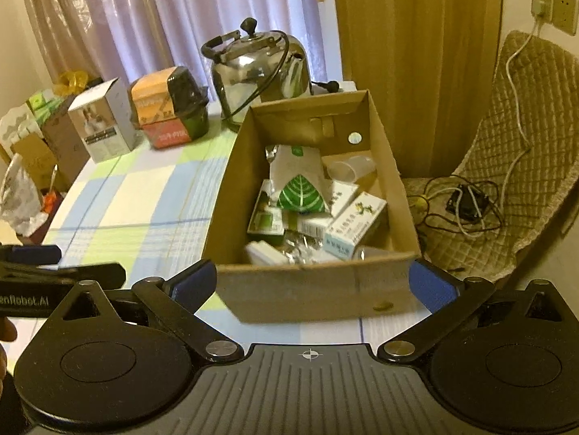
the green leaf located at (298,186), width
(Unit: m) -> That'd be about 0.053 m.
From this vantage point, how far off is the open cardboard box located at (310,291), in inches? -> About 11.6 in from the camera.
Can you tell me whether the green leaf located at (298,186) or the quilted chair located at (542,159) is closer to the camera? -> the green leaf
